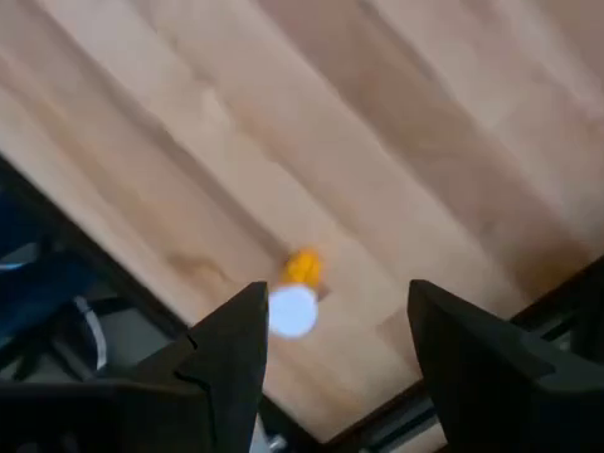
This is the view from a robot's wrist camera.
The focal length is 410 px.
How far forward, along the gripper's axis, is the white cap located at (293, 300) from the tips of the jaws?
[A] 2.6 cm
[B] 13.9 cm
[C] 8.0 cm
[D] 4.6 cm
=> [C] 8.0 cm
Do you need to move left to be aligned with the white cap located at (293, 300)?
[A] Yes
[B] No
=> [A] Yes
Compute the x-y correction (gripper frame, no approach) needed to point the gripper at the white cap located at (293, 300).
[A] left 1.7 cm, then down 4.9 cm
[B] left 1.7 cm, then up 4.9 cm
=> [A] left 1.7 cm, then down 4.9 cm
